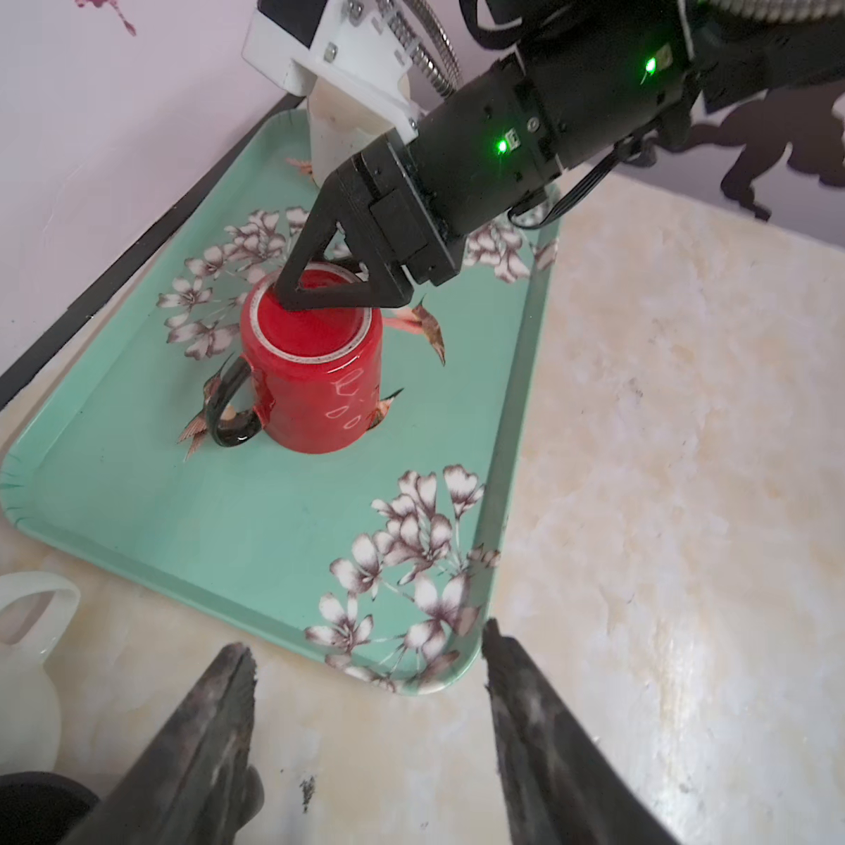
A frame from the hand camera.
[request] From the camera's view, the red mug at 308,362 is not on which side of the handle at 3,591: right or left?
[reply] left
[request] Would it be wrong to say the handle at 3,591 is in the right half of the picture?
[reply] yes
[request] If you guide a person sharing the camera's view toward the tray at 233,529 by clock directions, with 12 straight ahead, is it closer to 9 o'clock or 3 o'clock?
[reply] 9 o'clock
